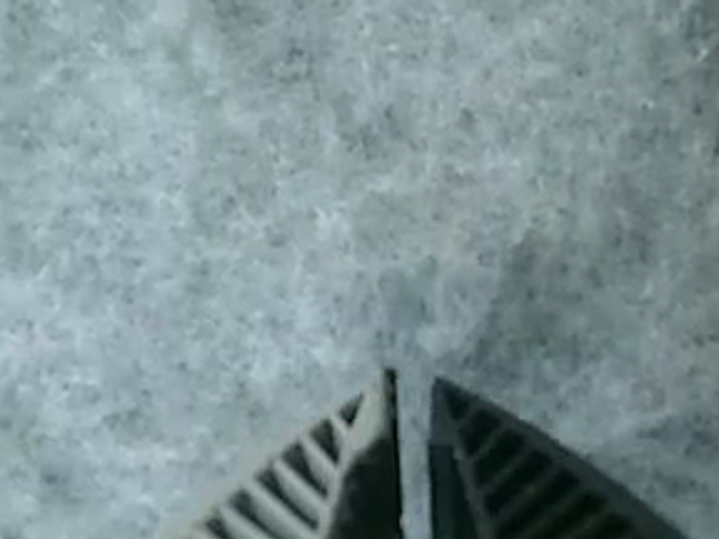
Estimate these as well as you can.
The z-distance from the camera to the spot at (602, 135) is 153 mm.
The range from the camera to the spot at (675, 13) is 154 mm.
When the spot at (101, 168) and the spot at (378, 512) are compared by distance to the camera, the closer is the spot at (378, 512).
